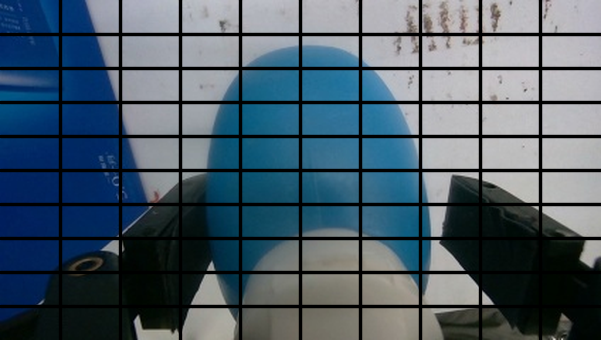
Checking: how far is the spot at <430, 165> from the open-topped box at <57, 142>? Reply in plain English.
It comes to 238 millimeters.
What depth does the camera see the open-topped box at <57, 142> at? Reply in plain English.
158 millimeters, roughly.
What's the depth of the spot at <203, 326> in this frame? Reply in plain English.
The depth is 274 millimeters.
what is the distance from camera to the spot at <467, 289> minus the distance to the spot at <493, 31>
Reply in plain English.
The gap is 62 millimeters.
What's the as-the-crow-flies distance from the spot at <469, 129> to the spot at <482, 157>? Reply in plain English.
It comes to 26 millimeters.
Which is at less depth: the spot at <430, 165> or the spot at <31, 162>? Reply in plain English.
The spot at <31, 162>, it seems.
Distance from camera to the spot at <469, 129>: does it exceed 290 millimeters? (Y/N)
N.
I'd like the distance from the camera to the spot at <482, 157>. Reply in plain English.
234 millimeters.
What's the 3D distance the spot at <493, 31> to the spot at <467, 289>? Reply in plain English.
Looks like 209 millimeters.
